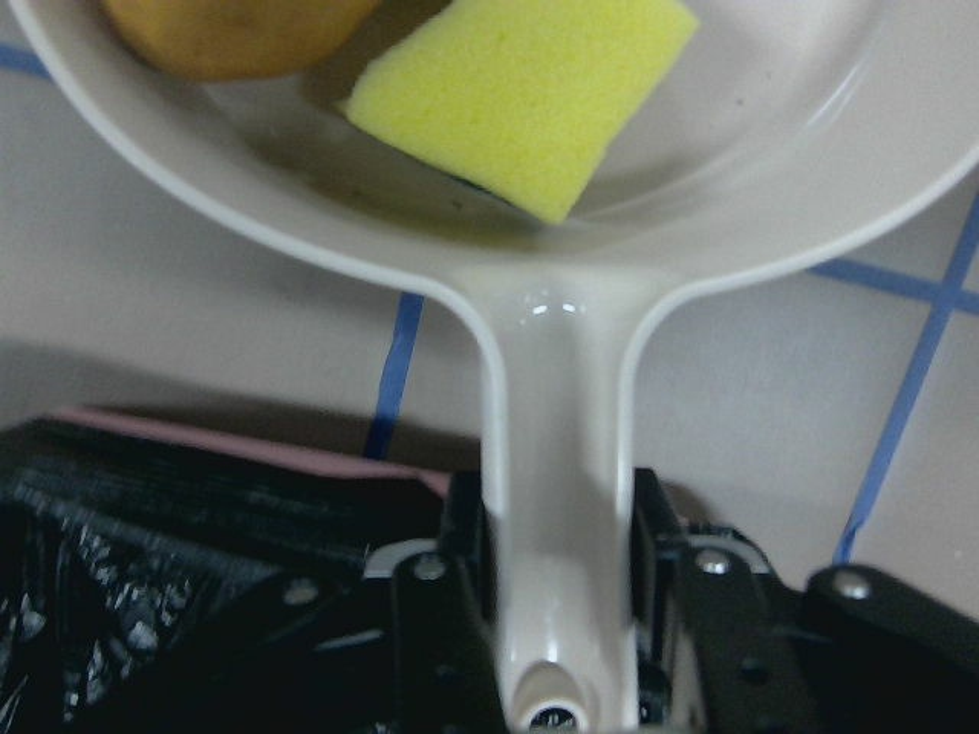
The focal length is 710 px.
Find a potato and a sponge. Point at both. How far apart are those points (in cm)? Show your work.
Potato: at (195, 38), depth ~ 15.8 cm
Sponge: at (511, 95), depth ~ 17.0 cm
Gap across the image ~ 7.2 cm
Depth gap = 17.0 - 15.8 = 1.2 cm
Straight-line distance = sqrt(gap across the image**2 + depth gap**2) = sqrt(7.2**2 + 1.2**2) = 7.3 cm
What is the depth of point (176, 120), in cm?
15.3
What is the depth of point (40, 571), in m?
0.259
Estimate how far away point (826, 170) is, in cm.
16.5
